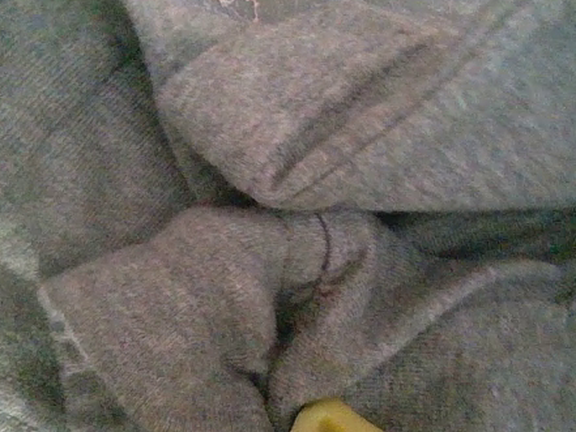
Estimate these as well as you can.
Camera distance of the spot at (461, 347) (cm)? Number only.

10.5

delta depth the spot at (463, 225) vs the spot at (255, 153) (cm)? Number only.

2.4

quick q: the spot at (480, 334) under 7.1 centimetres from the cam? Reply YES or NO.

NO.

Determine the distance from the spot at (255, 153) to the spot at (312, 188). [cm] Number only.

1.2

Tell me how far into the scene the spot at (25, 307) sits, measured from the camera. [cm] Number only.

9.0

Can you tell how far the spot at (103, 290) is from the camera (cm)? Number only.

8.3

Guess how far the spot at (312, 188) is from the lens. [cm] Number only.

9.1

